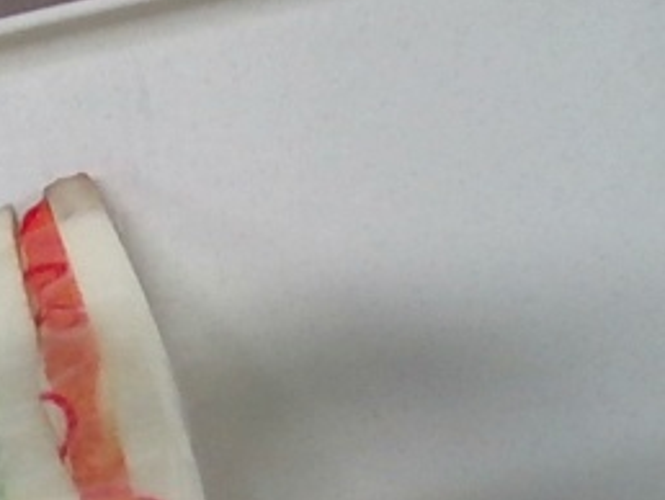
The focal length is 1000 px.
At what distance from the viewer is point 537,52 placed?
0.25 meters

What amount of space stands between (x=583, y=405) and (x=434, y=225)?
5.9cm

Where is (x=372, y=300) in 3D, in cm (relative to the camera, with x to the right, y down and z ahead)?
(0.9, 1.2, 24.2)

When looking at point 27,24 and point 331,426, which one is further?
point 331,426

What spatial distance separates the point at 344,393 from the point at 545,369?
1.96 inches

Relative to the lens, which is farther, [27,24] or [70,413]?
[27,24]

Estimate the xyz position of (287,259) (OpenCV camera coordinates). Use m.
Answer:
(-0.011, 0.002, 0.237)

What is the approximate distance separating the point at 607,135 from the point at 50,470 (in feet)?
0.51

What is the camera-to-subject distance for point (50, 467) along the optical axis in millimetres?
172

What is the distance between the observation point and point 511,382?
251 millimetres

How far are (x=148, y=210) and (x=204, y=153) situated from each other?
18mm

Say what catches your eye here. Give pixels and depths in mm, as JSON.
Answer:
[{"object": "sandwich", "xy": [63, 483], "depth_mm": 171}]

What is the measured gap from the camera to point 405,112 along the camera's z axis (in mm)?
243

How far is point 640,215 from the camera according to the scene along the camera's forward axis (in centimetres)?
25.7

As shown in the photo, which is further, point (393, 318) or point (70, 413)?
point (393, 318)

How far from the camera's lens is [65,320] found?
18.5cm

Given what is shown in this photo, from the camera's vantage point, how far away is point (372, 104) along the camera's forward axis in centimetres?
24.1

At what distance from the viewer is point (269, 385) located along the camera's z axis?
0.24 meters
